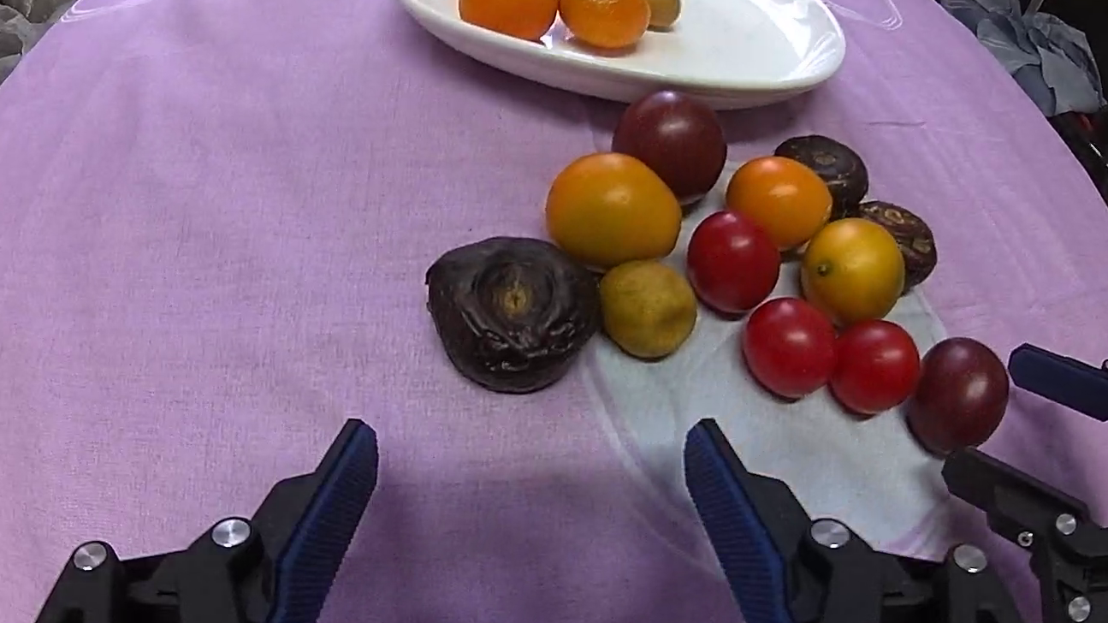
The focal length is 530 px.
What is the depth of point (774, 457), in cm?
13.7
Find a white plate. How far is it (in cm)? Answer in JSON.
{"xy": [753, 38], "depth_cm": 26.0}
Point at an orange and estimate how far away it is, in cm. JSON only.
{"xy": [611, 212], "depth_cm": 14.9}
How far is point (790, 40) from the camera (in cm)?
25.5
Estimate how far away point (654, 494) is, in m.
0.130
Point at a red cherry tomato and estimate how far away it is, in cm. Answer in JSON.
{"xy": [786, 336], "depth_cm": 13.7}
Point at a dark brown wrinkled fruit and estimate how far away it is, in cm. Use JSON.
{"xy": [516, 309], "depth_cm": 13.5}
